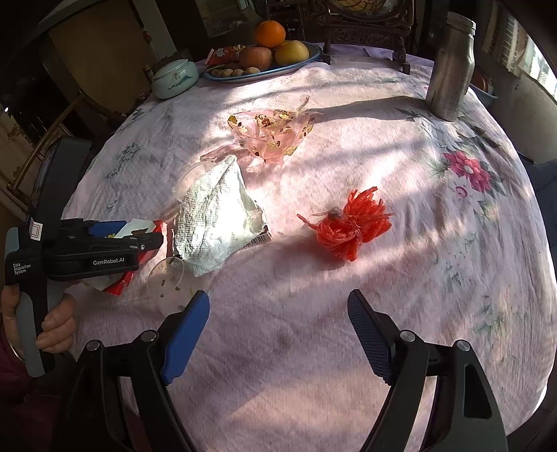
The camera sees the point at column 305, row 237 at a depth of twenty centimetres.
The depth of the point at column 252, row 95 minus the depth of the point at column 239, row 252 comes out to fourteen centimetres.
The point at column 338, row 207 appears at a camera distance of twenty centimetres.
